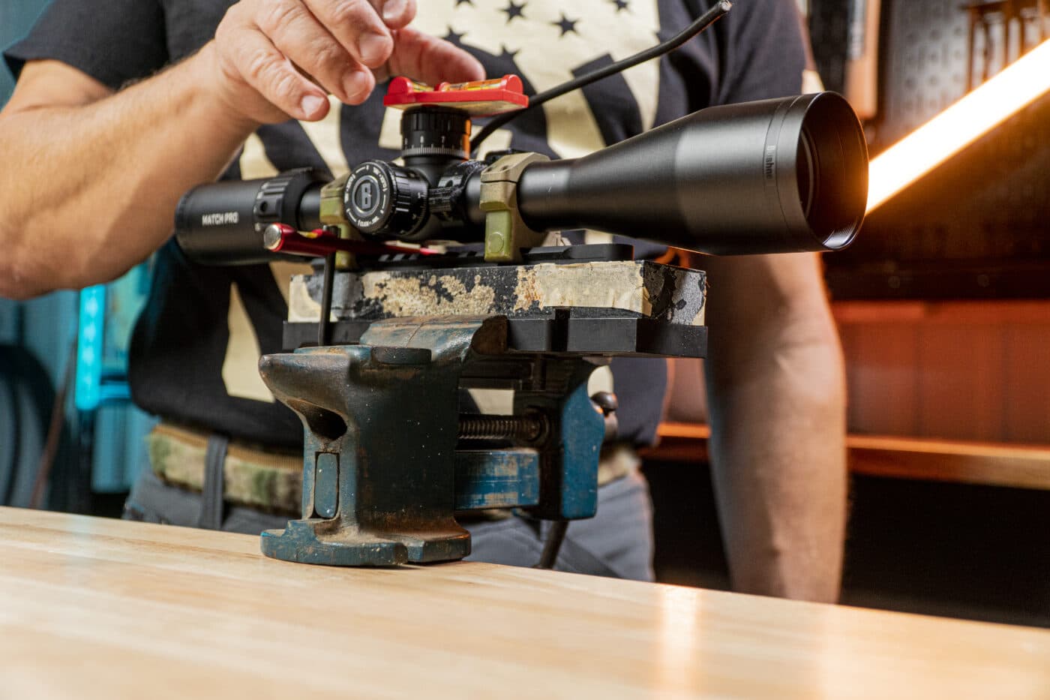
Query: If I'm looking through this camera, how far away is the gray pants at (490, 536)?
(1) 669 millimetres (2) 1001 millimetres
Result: (2)
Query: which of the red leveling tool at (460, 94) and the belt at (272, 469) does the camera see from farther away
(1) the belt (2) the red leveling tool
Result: (1)
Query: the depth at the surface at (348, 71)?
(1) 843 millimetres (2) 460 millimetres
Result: (1)
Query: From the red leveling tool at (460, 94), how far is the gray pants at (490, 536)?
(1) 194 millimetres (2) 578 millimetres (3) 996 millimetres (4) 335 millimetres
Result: (4)
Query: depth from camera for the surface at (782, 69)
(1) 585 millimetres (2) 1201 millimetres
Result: (2)
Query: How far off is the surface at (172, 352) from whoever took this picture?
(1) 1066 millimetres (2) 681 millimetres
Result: (1)
